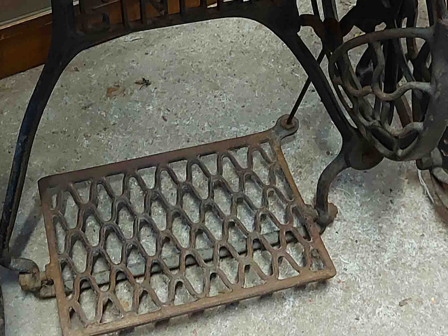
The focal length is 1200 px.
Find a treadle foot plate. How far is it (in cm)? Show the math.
Location: (178, 235)
Edges: (50, 258), (310, 211)
Apparent span = sqrt((310 - 50)**2 + (258 - 211)**2) = 264 px
True span ~ 28.1 cm
Distance = focal length * true span / apparent span = 1200 * 28.1 / 264 = 127.7 cm
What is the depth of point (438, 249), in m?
1.31
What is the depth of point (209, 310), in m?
1.24
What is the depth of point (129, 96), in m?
1.49
